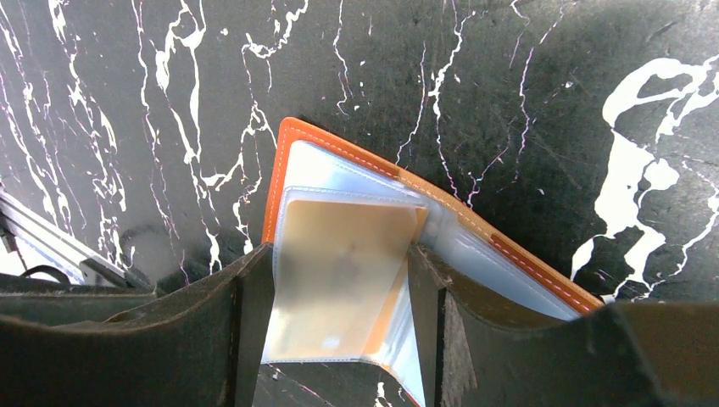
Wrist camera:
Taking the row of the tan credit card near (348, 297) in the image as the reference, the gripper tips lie above it.
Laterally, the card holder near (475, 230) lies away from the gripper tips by 4.9 centimeters to the right.
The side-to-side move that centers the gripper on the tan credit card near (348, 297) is 0.3 centimeters to the right.
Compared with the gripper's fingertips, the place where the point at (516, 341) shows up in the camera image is lower.
